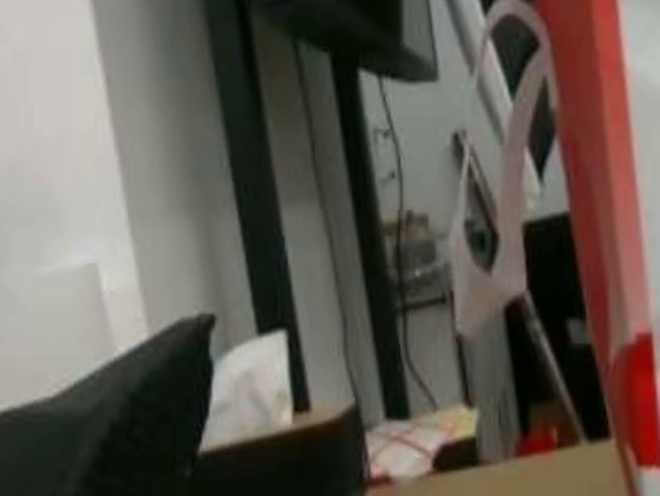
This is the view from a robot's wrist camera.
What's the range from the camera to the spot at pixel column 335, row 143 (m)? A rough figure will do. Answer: 1.49
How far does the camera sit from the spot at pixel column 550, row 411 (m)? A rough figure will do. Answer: 2.68
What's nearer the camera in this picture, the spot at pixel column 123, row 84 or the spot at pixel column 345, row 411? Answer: spot at pixel column 345, row 411
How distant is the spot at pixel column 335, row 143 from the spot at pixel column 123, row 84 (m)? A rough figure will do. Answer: 0.60
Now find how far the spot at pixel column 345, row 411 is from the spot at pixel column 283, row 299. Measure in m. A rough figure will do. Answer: 0.22
